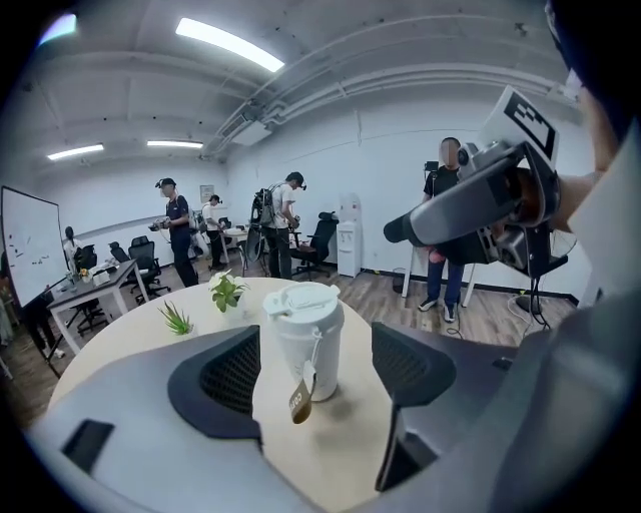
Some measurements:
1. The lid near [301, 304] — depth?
It's 148 mm away.
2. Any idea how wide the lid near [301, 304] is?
Probably around 76 mm.
